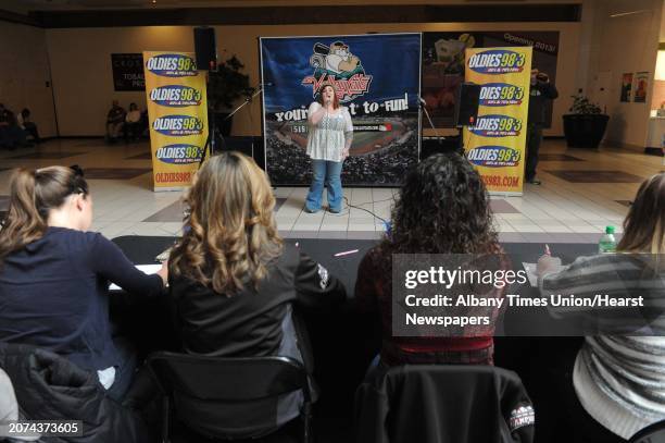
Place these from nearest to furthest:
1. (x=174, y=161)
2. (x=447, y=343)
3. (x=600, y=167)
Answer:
(x=447, y=343) < (x=174, y=161) < (x=600, y=167)

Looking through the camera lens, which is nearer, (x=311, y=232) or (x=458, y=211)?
(x=458, y=211)

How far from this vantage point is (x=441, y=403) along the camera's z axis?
119cm

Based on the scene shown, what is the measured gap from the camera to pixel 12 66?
12164mm

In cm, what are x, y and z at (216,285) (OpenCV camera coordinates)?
(-31, 17, 135)

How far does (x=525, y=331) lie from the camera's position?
1.67m

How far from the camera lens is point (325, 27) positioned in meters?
12.2

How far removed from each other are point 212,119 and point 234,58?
618 centimetres

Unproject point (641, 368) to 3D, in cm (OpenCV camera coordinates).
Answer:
(82, 39, 133)

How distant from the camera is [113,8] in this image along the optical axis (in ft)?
41.4

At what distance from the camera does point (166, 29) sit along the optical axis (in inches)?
498

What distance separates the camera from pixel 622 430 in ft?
4.48

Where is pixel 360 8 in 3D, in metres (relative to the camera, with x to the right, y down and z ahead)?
(0.66, -5.05, 11.98)

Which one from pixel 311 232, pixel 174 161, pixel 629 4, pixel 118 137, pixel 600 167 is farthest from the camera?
pixel 118 137

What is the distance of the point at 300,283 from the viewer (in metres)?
1.48

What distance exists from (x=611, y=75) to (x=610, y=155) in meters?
2.47

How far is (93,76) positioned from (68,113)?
130 cm

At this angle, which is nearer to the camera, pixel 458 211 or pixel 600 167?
pixel 458 211

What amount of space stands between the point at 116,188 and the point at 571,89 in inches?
422

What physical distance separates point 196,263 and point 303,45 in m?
5.52

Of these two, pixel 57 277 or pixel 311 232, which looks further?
pixel 311 232

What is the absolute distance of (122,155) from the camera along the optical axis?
10852 mm

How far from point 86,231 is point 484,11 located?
40.1ft
